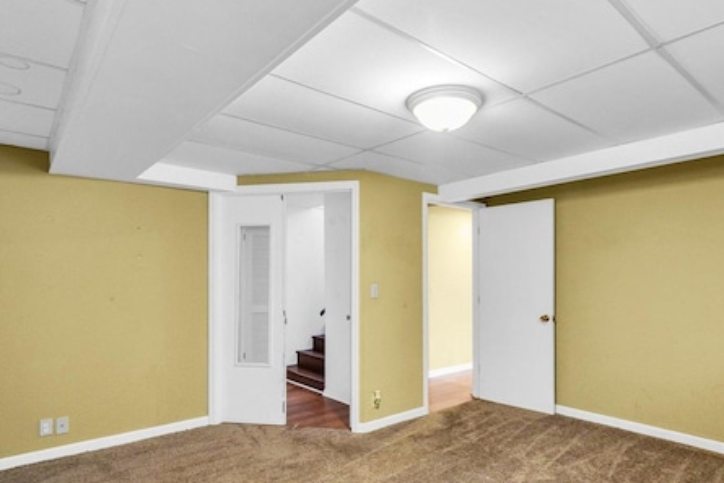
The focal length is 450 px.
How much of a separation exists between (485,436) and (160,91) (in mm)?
3358

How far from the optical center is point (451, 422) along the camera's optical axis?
13.3 feet

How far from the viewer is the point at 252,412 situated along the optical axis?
13.7ft

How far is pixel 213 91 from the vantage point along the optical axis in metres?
2.07

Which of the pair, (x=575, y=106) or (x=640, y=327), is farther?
(x=640, y=327)

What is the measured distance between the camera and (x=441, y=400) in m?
4.83

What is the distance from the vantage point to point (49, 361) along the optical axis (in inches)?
138

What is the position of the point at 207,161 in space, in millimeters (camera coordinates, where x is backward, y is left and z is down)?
(-3866, 1218, -619)

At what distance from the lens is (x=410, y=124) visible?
291 cm

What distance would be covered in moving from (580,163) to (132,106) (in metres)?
3.05

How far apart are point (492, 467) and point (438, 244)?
12.2 ft

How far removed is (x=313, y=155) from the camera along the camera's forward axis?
3644 millimetres

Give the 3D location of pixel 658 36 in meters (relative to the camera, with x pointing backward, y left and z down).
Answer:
(-1.86, -1.24, -0.85)

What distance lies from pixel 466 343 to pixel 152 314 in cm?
431

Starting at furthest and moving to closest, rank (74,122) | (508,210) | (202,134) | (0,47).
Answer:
(508,210) > (202,134) > (74,122) > (0,47)

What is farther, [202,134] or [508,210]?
[508,210]

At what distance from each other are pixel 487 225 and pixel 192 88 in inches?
138

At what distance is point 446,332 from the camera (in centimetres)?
634

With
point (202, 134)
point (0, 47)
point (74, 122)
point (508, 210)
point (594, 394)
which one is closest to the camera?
point (0, 47)

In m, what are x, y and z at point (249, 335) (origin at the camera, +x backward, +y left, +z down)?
(-4.29, 1.03, 0.90)

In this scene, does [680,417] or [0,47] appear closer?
[0,47]

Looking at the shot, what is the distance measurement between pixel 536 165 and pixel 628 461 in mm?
2448

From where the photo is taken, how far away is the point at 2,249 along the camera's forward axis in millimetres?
3434
